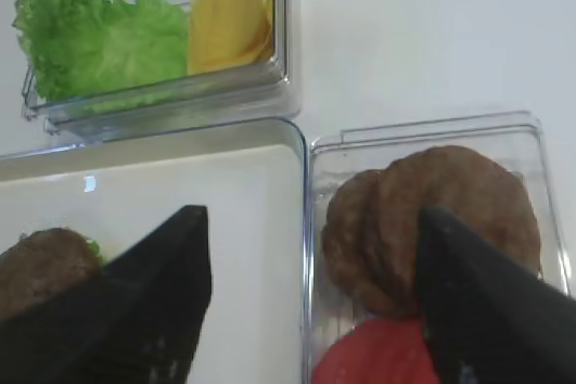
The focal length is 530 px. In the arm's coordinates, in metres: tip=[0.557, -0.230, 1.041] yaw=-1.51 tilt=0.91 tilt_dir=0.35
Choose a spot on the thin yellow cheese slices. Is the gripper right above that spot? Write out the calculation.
Thin yellow cheese slices: at (235, 5)
Where the gripper would land: (442, 344)
Offset right in the image ≈ -0.121 m
Offset up in the image ≈ 0.240 m
Image right, in the arm's axes = (cos(yaw), sin(yaw)) = (cos(-1.51), sin(-1.51)) = (0.061, -0.998)
Image up, in the arm's axes = (-sin(yaw), cos(yaw)) = (0.998, 0.061)
Move = offset right × image right + offset up × image up = -0.121 × (0.061, -0.998) + 0.240 × (0.998, 0.061) = (0.232, 0.135) m
Goal = tip + move = (0.557, -0.230) + (0.232, 0.135) = (0.789, -0.095) m
Length of the move = √(0.232² + 0.135²) = 0.268 m
Lined up (within 0.02 m)? 0.268 ≥ 0.02, so no
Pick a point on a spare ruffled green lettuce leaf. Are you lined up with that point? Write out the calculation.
Spare ruffled green lettuce leaf: at (99, 39)
Where the gripper would land: (442, 344)
Offset right in the image ≈ -0.240 m
Offset up in the image ≈ 0.235 m
Image right, in the arm's axes = (cos(yaw), sin(yaw)) = (cos(-1.51), sin(-1.51)) = (0.061, -0.998)
Image up, in the arm's axes = (-sin(yaw), cos(yaw)) = (0.998, 0.061)
Move = offset right × image right + offset up × image up = -0.240 × (0.061, -0.998) + 0.235 × (0.998, 0.061) = (0.220, 0.254) m
Goal = tip + move = (0.557, -0.230) + (0.220, 0.254) = (0.777, 0.024) m
Length of the move = √(0.220² + 0.254²) = 0.336 m
Lined up (within 0.02 m)? 0.336 ≥ 0.02, so no
